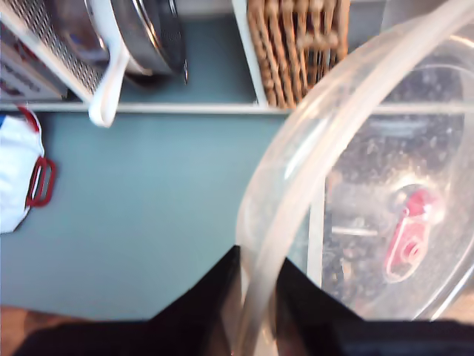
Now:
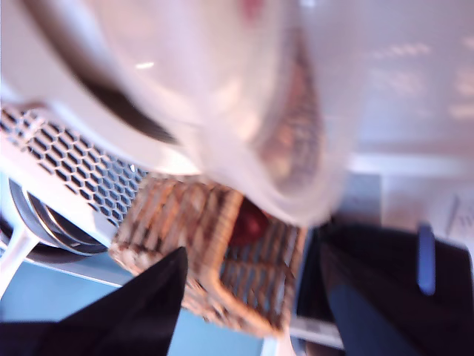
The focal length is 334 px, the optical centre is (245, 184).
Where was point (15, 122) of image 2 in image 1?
out of view
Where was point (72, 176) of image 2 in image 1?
out of view
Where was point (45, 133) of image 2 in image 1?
out of view
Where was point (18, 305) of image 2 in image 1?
[61, 153]
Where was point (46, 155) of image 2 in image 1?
out of view
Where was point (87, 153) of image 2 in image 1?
out of view
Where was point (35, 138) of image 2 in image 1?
out of view
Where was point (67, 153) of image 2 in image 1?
out of view
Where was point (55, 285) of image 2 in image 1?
[99, 134]
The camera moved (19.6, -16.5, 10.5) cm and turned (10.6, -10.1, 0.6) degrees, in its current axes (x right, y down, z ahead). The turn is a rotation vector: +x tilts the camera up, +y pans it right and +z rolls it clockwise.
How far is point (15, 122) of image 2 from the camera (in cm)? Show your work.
In image 1: out of view, so can't triangulate
Depth ≈ 23.3 cm
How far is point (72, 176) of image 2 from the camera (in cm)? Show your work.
In image 1: out of view, so can't triangulate
Depth ≈ 27.3 cm
